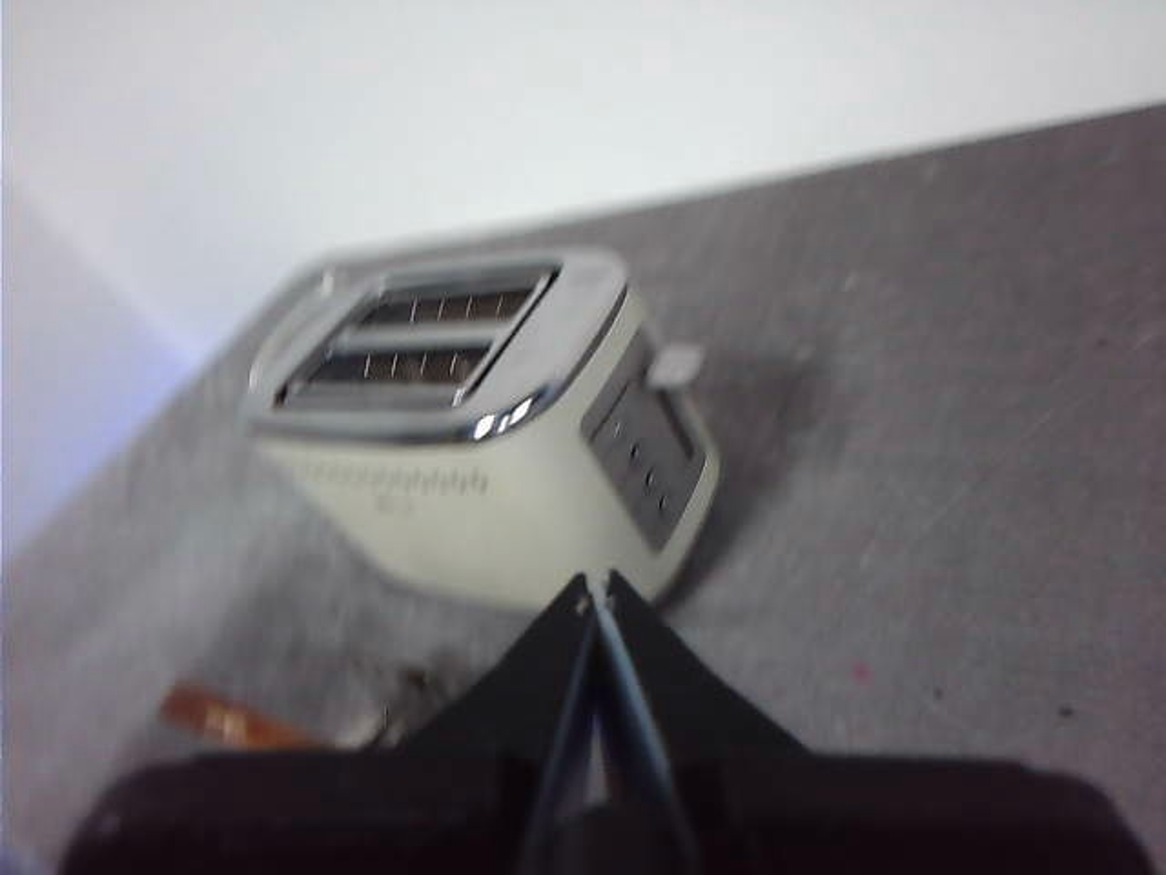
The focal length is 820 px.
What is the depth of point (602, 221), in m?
0.909
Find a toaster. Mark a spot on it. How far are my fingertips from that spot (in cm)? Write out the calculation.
Where the fingertips would meet: at (604, 632), depth ~ 12.3 cm
Toaster: at (487, 420), depth ~ 38.1 cm
Ahead = object depth - fingertip depth = 38.1 - 12.3 = 25.8 cm
Right of the fingertips ~ -5.2 cm
Down from the fingertips ~ -3.6 cm
Total distance = sqrt(ahead**2 + right**2 + down**2) = sqrt(25.8**2 + (-5.2)**2 + (-3.6)**2) = 26.6 cm
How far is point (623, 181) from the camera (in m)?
0.903
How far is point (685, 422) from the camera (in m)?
0.477
